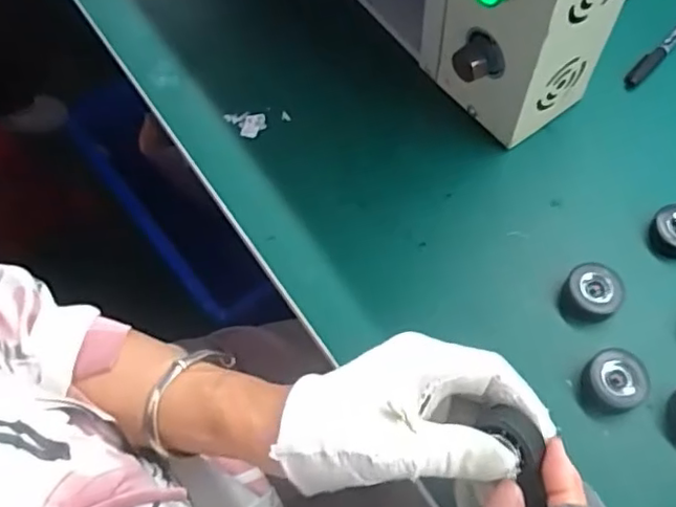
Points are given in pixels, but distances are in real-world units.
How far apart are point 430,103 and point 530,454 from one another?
11.38 inches

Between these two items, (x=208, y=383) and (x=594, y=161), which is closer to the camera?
(x=208, y=383)

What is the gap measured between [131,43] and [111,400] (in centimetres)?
29.9

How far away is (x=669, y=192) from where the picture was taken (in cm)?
44.8

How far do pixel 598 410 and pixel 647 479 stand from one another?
0.160 ft

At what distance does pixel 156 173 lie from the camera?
3.604ft

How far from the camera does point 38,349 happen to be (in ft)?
1.298

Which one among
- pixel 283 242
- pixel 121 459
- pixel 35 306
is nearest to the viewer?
pixel 121 459

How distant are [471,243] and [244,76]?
0.234 m

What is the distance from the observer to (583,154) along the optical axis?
462mm

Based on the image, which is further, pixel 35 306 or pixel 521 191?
pixel 521 191

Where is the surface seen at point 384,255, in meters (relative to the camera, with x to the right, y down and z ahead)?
(0.033, 0.001, 0.444)

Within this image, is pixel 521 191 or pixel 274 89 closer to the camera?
pixel 521 191

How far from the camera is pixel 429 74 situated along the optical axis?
1.647 ft

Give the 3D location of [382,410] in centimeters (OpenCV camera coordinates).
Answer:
(2.3, 7.7, 31.8)

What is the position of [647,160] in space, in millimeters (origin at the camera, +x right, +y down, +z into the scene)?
(240, -72, 460)

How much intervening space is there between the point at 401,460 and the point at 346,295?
14.7 cm

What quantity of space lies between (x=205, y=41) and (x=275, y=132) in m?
0.116

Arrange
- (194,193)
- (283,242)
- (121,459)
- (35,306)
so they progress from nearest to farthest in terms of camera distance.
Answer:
(121,459) → (35,306) → (283,242) → (194,193)

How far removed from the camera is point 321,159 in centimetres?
48.0

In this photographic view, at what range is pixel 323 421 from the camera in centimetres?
32.5

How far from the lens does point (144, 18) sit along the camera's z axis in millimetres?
547

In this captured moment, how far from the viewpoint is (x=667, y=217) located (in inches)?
16.84
